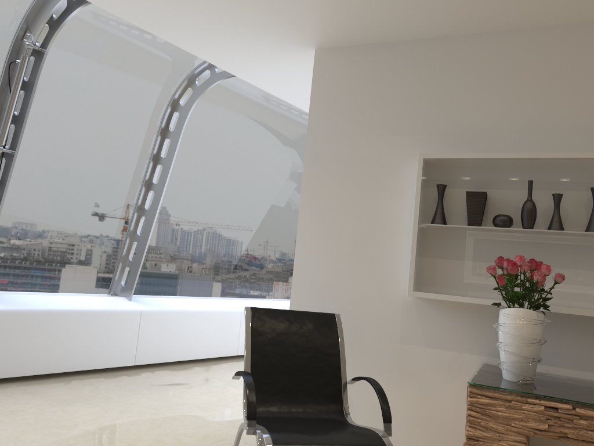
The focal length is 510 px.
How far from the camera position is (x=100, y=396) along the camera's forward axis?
430cm

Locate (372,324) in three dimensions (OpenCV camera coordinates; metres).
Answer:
(0.51, 0.69, 3.50)

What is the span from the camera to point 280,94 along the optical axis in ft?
16.5

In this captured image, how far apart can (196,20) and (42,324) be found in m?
2.99

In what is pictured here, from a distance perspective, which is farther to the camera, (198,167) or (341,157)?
(198,167)

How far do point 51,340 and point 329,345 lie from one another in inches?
114

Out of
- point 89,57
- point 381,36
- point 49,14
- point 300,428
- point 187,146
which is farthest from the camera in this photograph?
point 187,146

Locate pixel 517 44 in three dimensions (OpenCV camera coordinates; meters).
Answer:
(1.43, -1.16, 3.33)

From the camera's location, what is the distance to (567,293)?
289 centimetres

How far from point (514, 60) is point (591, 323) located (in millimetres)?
1698

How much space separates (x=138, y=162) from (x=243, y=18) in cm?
246

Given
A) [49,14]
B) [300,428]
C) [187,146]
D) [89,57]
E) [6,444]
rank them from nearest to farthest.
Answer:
[300,428] → [6,444] → [49,14] → [89,57] → [187,146]

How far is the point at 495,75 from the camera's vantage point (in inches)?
133

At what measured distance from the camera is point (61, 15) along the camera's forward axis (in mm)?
4075

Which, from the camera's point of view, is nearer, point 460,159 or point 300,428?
point 300,428

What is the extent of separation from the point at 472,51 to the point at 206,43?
1.99 m

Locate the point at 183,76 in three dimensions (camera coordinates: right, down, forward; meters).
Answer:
(-1.18, -1.53, 5.36)

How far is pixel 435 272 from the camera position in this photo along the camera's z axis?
10.5 ft

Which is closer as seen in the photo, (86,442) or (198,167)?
(86,442)

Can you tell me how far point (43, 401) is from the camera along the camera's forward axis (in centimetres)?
401

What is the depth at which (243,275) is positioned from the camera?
7271 millimetres

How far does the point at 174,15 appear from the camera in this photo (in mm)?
3635

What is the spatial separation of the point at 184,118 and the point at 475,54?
3083 mm
